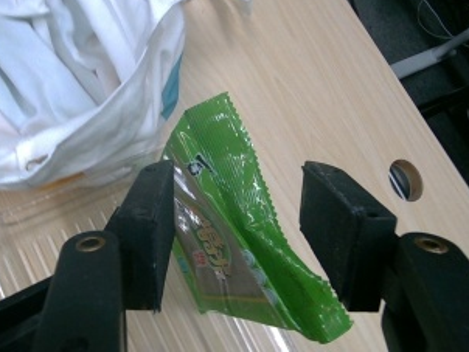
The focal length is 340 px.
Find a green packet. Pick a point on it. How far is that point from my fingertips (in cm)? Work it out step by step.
Where the fingertips would meet: pixel (235, 191), depth ≈ 11.2 cm
Green packet: pixel (230, 213), depth ≈ 15.1 cm
Forward = object depth − fingertip depth = 15.1 − 11.2 = 3.9 cm
Right of the fingertips ≈ 0.1 cm
Down from the fingertips ≈ 1.2 cm
Straight-line distance = √(forward² + right² + down²) = √(3.9² + 0.1² + 1.2²) = 4.1 cm
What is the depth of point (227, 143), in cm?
15.2
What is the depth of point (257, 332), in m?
0.278
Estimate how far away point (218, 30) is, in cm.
35.2
